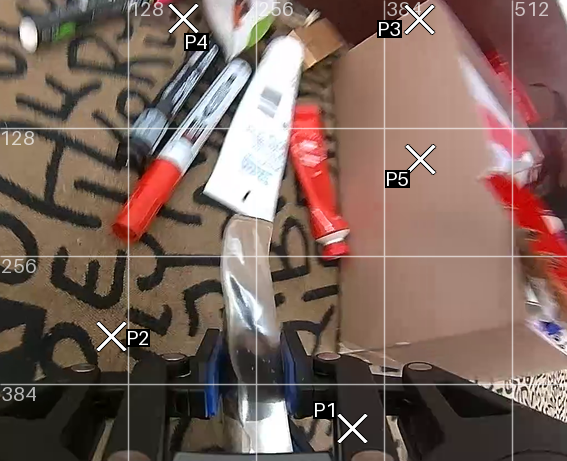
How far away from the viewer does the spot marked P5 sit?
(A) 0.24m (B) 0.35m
(A)
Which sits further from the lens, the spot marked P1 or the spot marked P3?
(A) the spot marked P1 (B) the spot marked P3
(B)
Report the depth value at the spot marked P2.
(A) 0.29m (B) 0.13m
(B)
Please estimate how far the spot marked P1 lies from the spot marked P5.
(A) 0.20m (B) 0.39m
(A)
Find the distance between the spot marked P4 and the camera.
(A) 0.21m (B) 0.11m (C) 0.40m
(A)
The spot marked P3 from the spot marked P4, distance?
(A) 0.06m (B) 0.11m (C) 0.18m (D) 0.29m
(C)
